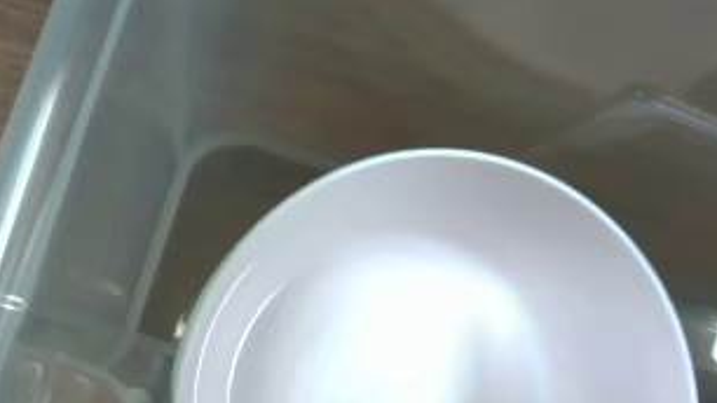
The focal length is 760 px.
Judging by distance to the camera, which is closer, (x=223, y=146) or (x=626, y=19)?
(x=223, y=146)

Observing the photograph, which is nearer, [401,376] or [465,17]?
[401,376]

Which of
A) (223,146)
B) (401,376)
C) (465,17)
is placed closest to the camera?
(401,376)

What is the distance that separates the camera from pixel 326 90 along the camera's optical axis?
24.6 cm

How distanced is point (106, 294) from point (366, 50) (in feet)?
0.371

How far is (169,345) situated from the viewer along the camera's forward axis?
218mm

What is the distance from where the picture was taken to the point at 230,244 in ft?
0.751

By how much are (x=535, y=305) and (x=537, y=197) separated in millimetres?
44

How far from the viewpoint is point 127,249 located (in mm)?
220

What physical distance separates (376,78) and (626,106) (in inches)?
3.54

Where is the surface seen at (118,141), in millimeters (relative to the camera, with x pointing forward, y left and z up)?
(226, 72, 18)

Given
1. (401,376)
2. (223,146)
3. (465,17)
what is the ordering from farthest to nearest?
(465,17)
(223,146)
(401,376)

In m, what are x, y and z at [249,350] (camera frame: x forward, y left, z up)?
(0.191, 0.028, -0.038)

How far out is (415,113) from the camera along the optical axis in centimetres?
25.3

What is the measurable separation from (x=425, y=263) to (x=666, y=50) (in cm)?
13.4

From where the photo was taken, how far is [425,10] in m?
0.261

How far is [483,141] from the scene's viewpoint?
25.7 centimetres

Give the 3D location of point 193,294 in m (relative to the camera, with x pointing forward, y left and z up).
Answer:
(0.223, 0.050, -0.028)

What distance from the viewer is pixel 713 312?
0.267 m

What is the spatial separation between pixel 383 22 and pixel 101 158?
10.1 cm

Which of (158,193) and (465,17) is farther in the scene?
(465,17)

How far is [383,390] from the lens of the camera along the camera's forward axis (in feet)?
0.676

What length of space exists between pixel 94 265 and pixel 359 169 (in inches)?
3.81
